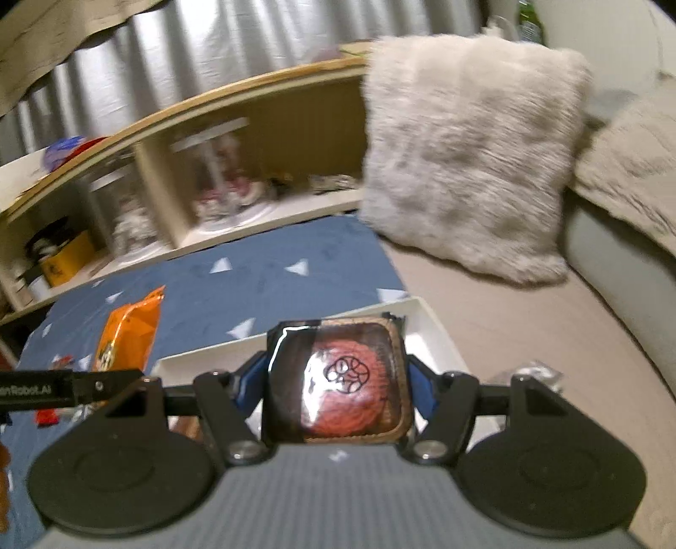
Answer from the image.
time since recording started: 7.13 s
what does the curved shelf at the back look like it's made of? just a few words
light-colored wood
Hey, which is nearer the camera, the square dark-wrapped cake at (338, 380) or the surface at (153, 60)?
square dark-wrapped cake at (338, 380)
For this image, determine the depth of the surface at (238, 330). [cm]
41.2
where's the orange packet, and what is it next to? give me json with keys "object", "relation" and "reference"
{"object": "orange packet", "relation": "next to", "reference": "white tray"}
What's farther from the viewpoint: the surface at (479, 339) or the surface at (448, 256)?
surface at (448, 256)
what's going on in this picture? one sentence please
a robot gripper is holding a dark wrapped package with a red round design over a white tray, with a curved wooden shelf and a fluffy cushion in the background.
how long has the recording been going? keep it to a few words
7.13 s
